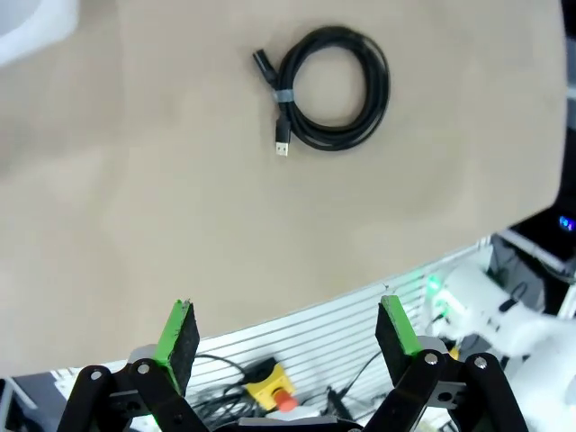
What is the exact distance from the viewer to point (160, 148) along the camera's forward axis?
10.99 inches

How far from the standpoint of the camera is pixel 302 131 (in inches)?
12.02

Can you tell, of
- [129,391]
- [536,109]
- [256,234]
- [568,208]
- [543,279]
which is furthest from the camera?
[543,279]

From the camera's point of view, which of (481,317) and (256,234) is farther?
(481,317)

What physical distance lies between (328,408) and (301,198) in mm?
627

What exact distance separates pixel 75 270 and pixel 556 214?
7.227ft

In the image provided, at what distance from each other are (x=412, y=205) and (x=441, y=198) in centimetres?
5.5

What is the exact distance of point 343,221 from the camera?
378mm

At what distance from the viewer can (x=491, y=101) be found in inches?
15.52

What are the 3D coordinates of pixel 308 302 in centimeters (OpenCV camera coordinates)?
(2.8, 10.2, 40.6)

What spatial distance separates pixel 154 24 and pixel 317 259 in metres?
0.307

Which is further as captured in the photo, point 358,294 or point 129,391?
point 358,294

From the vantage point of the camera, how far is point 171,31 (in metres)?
0.242

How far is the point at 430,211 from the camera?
0.424 metres

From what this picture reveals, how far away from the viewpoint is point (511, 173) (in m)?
0.468

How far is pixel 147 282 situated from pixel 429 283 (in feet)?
2.044

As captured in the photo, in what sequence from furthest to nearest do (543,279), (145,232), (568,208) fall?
1. (543,279)
2. (568,208)
3. (145,232)

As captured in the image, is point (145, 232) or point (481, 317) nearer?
point (145, 232)

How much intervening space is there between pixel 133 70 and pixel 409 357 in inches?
11.44

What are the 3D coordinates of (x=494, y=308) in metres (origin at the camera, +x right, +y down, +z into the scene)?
(0.451, 0.186, 0.590)

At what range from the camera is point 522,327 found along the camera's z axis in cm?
52.5

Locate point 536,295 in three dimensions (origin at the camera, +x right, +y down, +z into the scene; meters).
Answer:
(2.220, 0.649, 2.234)

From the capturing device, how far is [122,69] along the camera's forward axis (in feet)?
0.788
